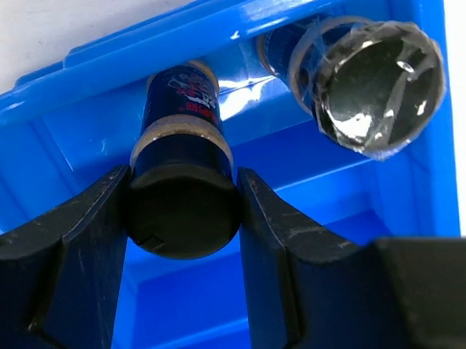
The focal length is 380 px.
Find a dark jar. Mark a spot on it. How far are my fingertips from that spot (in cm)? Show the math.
Where the fingertips would meet: pixel (184, 175), depth ≈ 14.9 cm
Dark jar: pixel (183, 95), depth ≈ 15.8 cm
Forward = object depth - fingertip depth = 15.8 - 14.9 = 0.9 cm
Right of the fingertips ≈ -0.1 cm
Down from the fingertips ≈ -3.2 cm
Distance = √(forward² + right² + down²) = √(0.9² + (-0.1)² + (-3.2)²) = 3.3 cm
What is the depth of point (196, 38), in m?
0.13
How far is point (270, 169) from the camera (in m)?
0.20
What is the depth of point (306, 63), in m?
0.12
